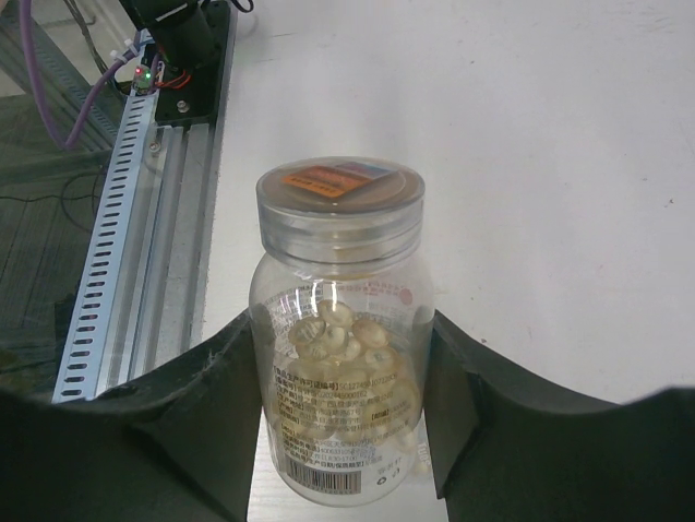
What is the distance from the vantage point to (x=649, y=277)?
1.097 ft

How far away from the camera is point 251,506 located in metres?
0.30

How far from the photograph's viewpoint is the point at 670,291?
328 mm

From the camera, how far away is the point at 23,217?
3.064 ft

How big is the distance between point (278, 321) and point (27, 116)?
1254 millimetres

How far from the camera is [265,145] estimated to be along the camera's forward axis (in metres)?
0.44

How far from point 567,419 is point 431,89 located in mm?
449

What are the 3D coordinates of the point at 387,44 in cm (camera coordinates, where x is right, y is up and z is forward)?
(4.6, 24.7, 48.3)

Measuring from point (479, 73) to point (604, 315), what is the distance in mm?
276

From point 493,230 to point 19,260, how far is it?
0.98 m

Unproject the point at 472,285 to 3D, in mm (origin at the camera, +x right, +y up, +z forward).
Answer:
(104, -20, 350)

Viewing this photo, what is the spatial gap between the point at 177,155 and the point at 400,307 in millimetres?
424

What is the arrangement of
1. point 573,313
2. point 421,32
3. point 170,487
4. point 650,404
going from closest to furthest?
1. point 650,404
2. point 170,487
3. point 573,313
4. point 421,32

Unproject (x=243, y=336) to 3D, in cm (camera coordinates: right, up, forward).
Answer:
(-2.7, -2.0, 11.2)

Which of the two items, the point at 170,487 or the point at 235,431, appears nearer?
the point at 170,487

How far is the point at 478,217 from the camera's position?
0.38m

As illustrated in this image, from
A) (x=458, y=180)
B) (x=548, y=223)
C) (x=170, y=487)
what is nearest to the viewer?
(x=170, y=487)

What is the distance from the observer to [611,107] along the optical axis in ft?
1.34

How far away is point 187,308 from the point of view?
1.234 feet

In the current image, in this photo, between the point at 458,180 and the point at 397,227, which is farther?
the point at 458,180

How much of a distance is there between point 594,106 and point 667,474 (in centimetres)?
46.3

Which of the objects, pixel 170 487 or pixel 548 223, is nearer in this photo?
pixel 170 487

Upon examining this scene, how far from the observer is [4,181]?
3.038ft
